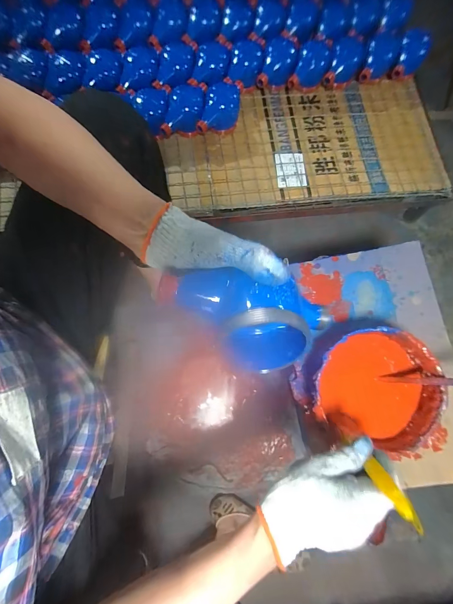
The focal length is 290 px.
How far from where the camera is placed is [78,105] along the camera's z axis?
31.1cm

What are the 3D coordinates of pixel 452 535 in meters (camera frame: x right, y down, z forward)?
(0.503, 0.518, 0.638)

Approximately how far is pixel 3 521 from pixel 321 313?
0.906 feet

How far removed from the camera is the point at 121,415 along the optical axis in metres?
0.646

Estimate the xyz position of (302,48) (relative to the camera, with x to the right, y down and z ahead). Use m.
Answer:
(0.179, -0.593, 0.673)

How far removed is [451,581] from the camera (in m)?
0.612

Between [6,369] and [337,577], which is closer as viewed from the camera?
[6,369]

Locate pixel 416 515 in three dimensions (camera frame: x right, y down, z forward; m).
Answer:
(0.428, 0.482, 0.647)

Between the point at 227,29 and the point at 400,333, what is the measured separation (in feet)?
2.650

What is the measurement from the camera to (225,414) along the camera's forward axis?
668 millimetres

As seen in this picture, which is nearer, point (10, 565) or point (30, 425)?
point (10, 565)

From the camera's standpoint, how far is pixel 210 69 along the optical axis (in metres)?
0.672

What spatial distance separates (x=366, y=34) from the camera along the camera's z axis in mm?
699

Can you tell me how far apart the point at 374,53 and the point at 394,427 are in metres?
0.848

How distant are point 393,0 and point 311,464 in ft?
3.476

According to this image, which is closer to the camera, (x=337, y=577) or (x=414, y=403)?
(x=414, y=403)

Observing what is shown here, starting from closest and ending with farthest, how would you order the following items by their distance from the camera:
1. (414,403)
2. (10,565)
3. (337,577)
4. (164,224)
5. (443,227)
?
(10,565) < (164,224) < (414,403) < (337,577) < (443,227)

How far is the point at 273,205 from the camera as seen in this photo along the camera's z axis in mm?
667

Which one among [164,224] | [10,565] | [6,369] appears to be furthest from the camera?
[164,224]

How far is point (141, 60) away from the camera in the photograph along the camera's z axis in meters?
0.659

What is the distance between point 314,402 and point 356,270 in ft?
0.797

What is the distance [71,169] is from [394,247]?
1.618 feet

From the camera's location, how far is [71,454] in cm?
31.4
